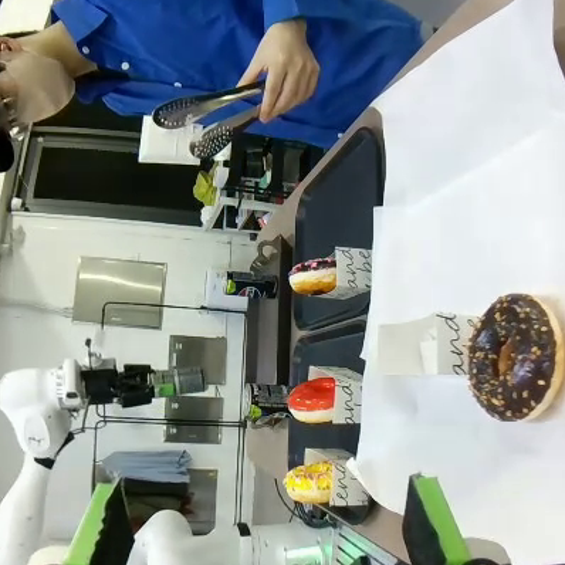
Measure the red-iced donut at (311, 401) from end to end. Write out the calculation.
Real size: about 5.4 cm
Opposite edges: (311, 381), (311, 422)
Size in the image = 422 - 381 = 41 px
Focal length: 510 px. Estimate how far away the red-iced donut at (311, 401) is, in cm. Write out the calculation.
Depth = focal length * real size / size in the image = 510 * 5.4 / 41 = 67.2 cm
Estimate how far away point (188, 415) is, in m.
4.597
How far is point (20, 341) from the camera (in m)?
4.510
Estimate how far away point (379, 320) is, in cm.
52.2
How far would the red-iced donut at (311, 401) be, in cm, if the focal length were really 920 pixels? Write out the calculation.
Depth = focal length * real size / size in the image = 920 * 5.4 / 41 = 121.2 cm
